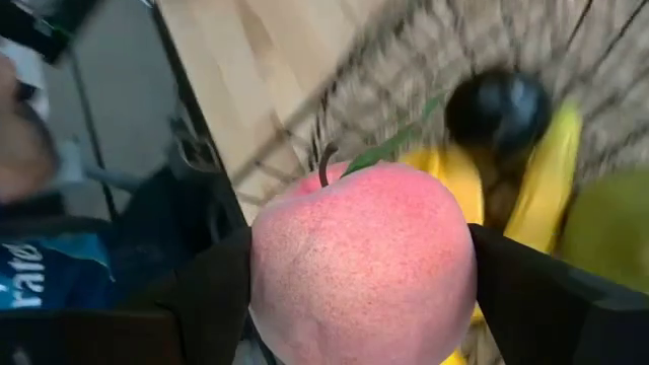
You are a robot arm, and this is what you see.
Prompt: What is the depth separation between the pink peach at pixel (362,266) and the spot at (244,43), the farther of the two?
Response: approx. 12.7 in

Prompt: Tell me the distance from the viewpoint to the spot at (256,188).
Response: approx. 14.7 in

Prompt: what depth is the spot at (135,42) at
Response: approx. 20.5 in

